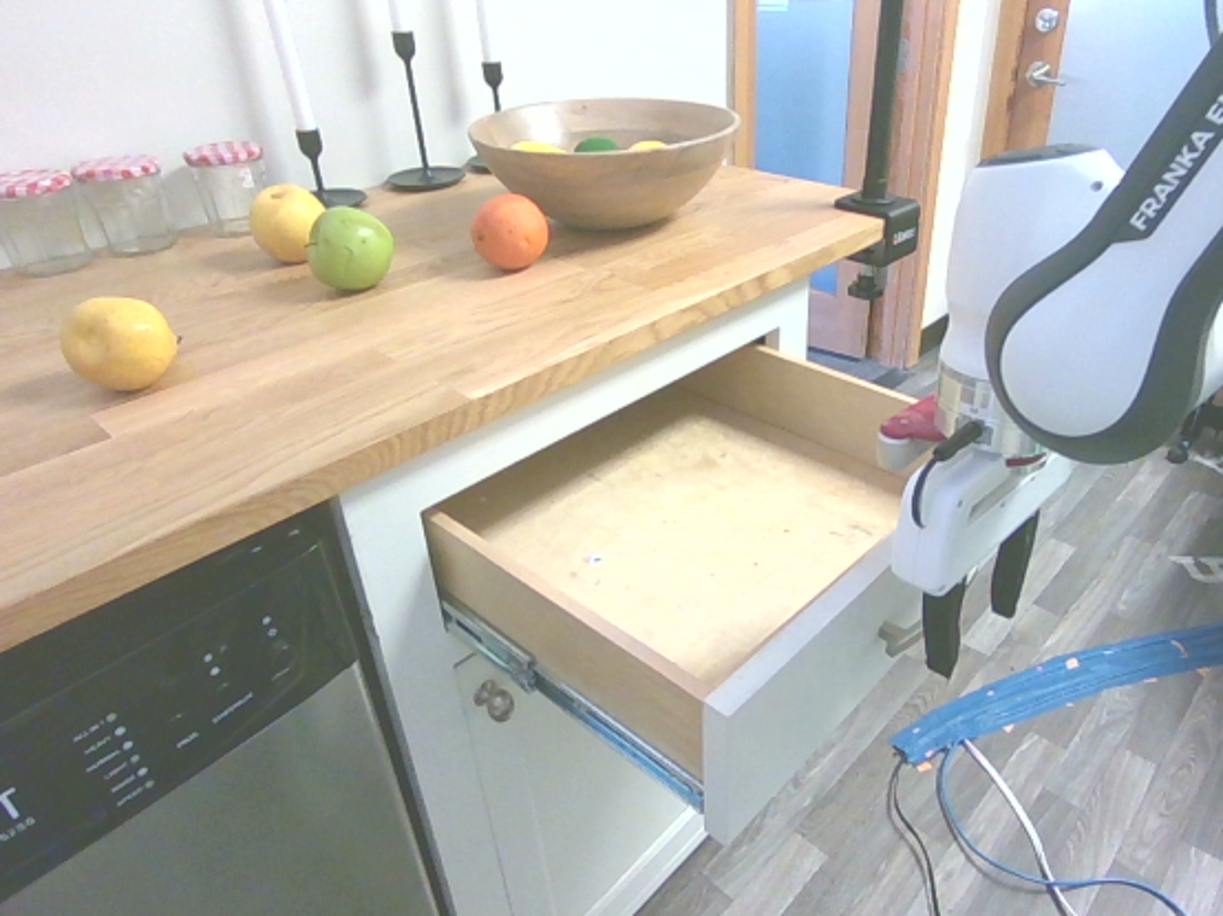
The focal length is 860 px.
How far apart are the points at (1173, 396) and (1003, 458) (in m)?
0.173
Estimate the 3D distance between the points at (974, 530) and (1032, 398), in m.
0.157
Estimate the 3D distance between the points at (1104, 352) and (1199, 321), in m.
0.037
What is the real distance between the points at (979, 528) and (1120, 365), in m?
0.193
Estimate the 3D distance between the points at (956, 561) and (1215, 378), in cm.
18.9
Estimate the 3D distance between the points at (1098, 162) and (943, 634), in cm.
31.3
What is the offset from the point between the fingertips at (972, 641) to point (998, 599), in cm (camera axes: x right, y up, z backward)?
2.7, 2.6, -2.1
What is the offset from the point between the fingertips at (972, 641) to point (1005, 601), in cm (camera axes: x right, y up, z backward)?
3.0, 2.5, -1.8
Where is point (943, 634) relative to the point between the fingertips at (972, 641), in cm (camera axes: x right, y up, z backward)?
-3.6, 1.9, 5.3
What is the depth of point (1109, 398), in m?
0.376
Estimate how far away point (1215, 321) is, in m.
0.362
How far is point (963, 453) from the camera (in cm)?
52.6
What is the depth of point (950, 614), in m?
0.567
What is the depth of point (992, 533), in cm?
55.5
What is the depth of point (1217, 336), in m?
0.375
